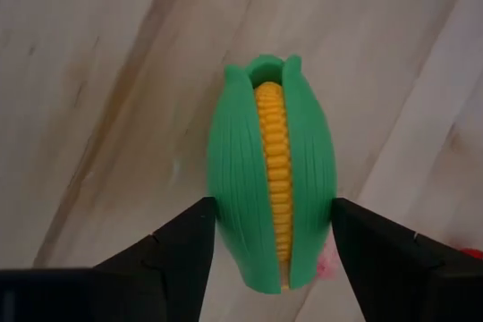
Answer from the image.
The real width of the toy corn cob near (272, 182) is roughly 1.8 inches.
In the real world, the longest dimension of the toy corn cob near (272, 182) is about 3.5 inches.
